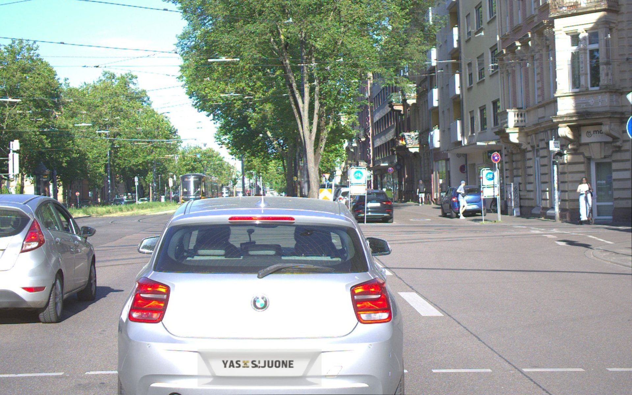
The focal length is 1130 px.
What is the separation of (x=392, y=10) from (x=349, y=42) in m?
6.89

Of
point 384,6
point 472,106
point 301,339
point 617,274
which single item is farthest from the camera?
point 472,106

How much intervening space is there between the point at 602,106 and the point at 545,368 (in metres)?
33.3

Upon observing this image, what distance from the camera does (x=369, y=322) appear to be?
248 inches

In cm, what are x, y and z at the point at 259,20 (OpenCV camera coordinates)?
(-295, -926, 6073)

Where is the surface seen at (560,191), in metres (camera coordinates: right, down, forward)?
(10.08, -0.09, 46.10)

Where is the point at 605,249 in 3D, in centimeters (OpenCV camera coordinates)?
(673, 127, 2604)

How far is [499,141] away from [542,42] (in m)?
8.61

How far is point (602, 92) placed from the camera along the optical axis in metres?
41.0

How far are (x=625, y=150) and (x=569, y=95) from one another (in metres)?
2.86

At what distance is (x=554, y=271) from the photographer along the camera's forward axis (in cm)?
1963

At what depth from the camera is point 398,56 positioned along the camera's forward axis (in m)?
56.9

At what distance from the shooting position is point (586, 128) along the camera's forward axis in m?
42.4

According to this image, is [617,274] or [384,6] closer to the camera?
[617,274]

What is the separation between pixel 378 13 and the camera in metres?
55.3

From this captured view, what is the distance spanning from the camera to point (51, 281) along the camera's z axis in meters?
11.8

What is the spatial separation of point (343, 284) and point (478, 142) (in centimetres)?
6085

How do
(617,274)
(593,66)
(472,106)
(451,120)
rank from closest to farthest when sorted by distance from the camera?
(617,274) < (593,66) < (472,106) < (451,120)

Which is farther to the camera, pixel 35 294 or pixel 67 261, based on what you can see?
pixel 67 261

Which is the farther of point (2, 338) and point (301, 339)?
point (2, 338)

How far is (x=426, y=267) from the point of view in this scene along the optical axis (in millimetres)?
20564

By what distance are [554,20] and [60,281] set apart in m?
34.9

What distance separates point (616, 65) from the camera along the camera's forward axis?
133ft
